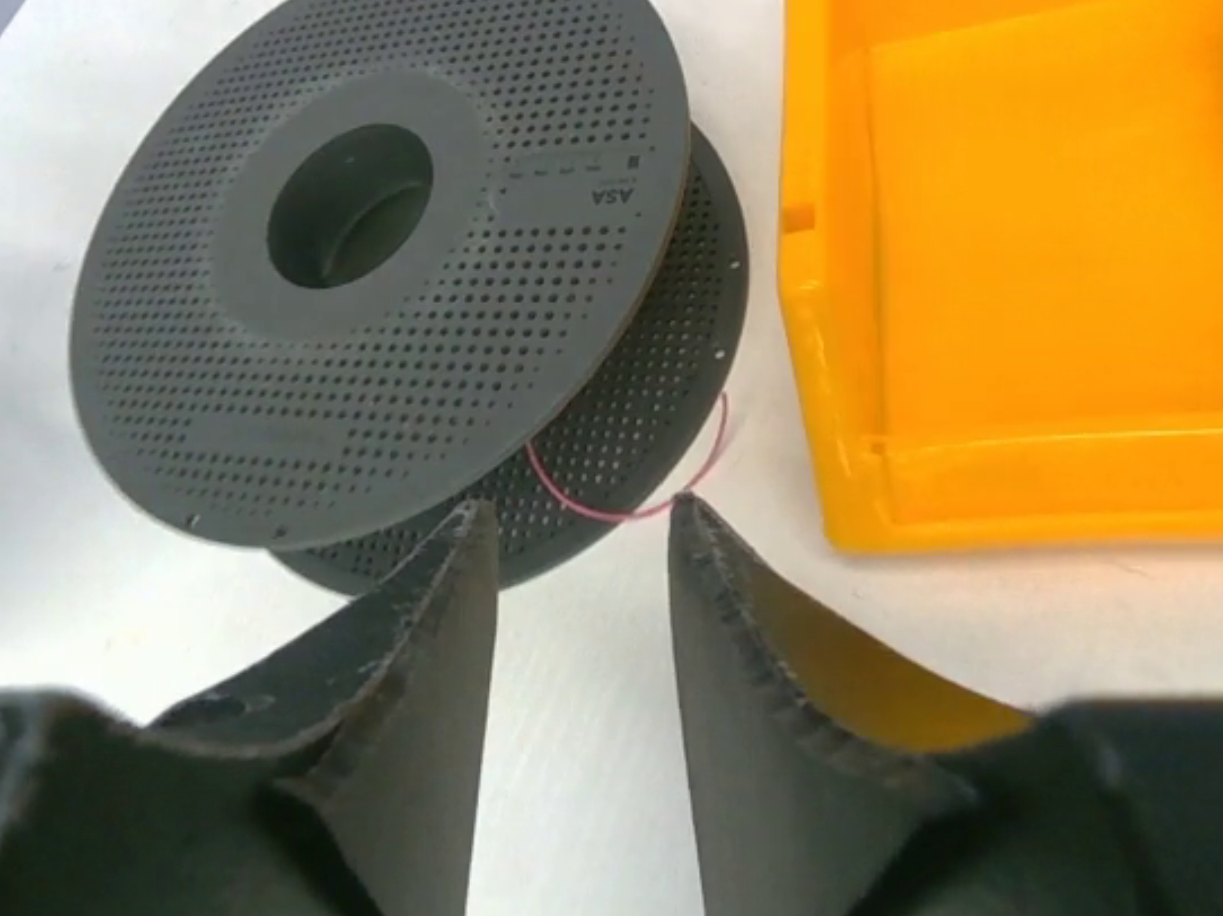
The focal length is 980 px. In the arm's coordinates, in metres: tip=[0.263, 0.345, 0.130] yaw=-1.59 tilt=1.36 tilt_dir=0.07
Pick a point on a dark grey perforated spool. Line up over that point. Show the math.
Dark grey perforated spool: pixel (312, 371)
Going straight down, the gripper lands at: (765, 662)
Offset right in the image ≈ -0.095 m
Offset up in the image ≈ 0.068 m
Image right, in the arm's axes = (cos(yaw), sin(yaw)) = (cos(-1.59), sin(-1.59)) = (-0.019, -1.000)
Image up, in the arm's axes = (-sin(yaw), cos(yaw)) = (1.000, -0.019)
Move = offset right × image right + offset up × image up = -0.095 × (-0.019, -1.000) + 0.068 × (1.000, -0.019) = (0.070, 0.094) m
Target = tip + move = (0.263, 0.345) + (0.070, 0.094) = (0.333, 0.439) m
Length of the move = √(0.070² + 0.094²) = 0.117 m
Lined up before moving (within 0.02 m)? 0.117 ≥ 0.02, so no
